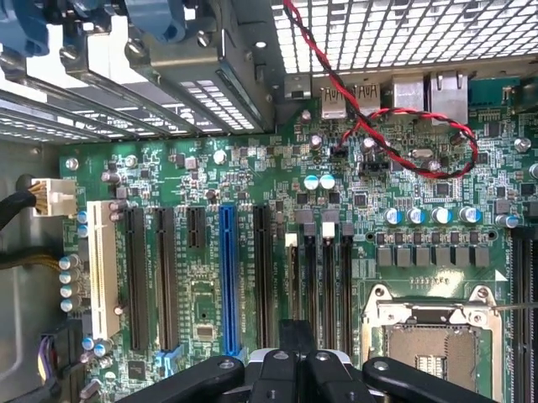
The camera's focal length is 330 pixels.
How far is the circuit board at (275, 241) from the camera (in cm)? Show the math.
Real size ≈ 24.5 cm
Opposite edges: (118, 265), (523, 204)
Apparent size = √((523 - 118)² + (265 - 204)²) = 410 px
Depth = focal length × real size / apparent size = 330 × 24.5 / 410 = 19.7 cm
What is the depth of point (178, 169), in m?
0.208
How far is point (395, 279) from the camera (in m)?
0.193
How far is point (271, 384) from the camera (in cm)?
8.2
